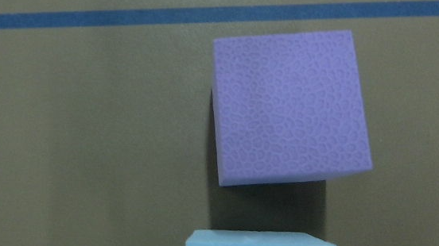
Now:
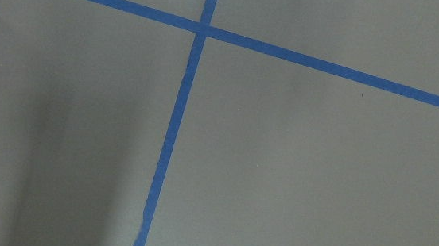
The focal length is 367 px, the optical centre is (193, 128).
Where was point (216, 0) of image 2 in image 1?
out of view
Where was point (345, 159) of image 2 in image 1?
out of view
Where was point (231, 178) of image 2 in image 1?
out of view
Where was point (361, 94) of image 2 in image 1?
out of view
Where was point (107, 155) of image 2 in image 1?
out of view
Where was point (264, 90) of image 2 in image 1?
out of view
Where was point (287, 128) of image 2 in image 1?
out of view
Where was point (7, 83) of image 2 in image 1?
[367, 172]
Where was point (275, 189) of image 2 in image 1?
out of view
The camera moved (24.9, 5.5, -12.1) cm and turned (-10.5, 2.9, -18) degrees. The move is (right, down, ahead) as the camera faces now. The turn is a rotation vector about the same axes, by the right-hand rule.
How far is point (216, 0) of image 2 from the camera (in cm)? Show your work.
Same point in image 1: out of view, so can't triangulate
Depth by eye ≈ 34.2 cm
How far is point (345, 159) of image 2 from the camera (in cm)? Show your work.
Same point in image 1: out of view, so can't triangulate
Depth by eye ≈ 35.1 cm
